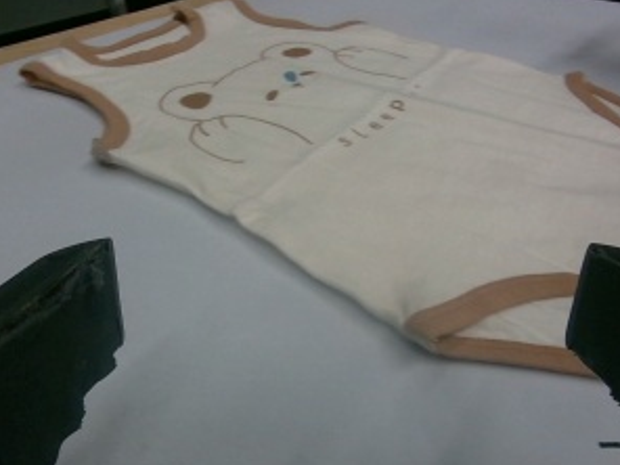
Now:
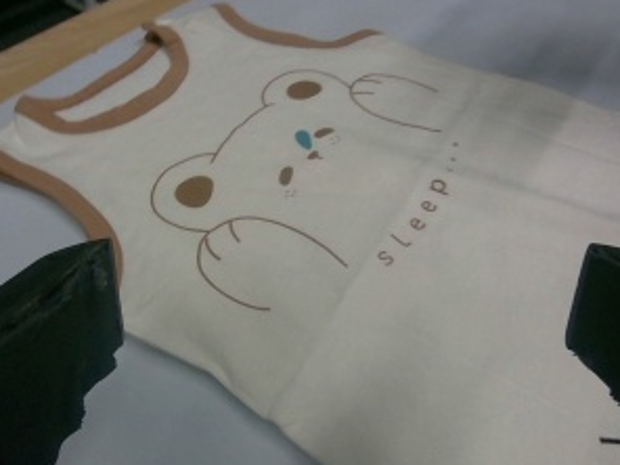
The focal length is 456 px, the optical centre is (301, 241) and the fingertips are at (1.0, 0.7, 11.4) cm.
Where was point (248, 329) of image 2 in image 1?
[222, 171]
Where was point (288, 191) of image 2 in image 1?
[271, 103]
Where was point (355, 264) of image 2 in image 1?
[318, 143]
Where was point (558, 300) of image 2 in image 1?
[486, 173]
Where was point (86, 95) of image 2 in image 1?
[119, 46]
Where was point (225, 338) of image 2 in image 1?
[203, 174]
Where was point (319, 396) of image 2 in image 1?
[273, 206]
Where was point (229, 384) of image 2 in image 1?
[200, 195]
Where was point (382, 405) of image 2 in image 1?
[326, 214]
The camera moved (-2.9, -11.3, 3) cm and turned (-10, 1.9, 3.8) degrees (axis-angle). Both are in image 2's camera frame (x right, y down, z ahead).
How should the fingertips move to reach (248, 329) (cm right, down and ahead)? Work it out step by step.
Match in image 1: (222, 171)
Lens distortion: small
With the camera's turn undone = (222, 171) rotated by (10, -1.9, -3.8) degrees = (195, 92)
Disparity in y = 92 - 329 = -237 px
Pixels from centre = 92 - 241 = -149 px
Depth = (focal length * move down - pixels from centre * move ahead) / disparity = (456 * (-11.3) - (-149) * 3) / (-237) = (-5152.8 - (-447)) / (-237) = -4705.8 / (-237) = 19.9 cm
Right of the camera = (x - centre x) * depth / focal length = (248 - 301) * 19.9 / 456 = -2.3 cm
Down from the camera = (y - centre y) * depth / focal length = (329 - 241) * 19.9 / 456 = 3.8 cm
From the fingertips = (right, down, depth) - fingertips = (-2.3, 3.8, 19.9) - (1.0, 0.7, 11.4) = (-3.3, 3.1, 8.5) cm
Between the fingers? no
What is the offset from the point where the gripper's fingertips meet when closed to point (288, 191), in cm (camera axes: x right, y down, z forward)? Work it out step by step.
Match in image 1: (271, 103)
Lens distortion: small
With the camera's turn undone = (271, 103) rotated by (10, -1.9, -3.8) degrees = (240, 13)
Disparity in y = 13 - 191 = -178 px
Pixels from centre = 13 - 241 = -228 px
Depth = (focal length * move down - pixels from centre * move ahead) / disparity = (456 * (-11.3) - (-228) * 3) / (-178) = (-5152.8 - (-684)) / (-178) = -4468.8 / (-178) = 25.1 cm
Right of the camera = (x - centre x) * depth / focal length = (288 - 301) * 25.1 / 456 = -0.7 cm
Down from the camera = (y - centre y) * depth / focal length = (191 - 241) * 25.1 / 456 = -2.8 cm
From the fingertips = (right, down, depth) - fingertips = (-0.7, -2.8, 25.1) - (1.0, 0.7, 11.4) = (-1.7, -3.5, 13.7) cm
Between the fingers? no
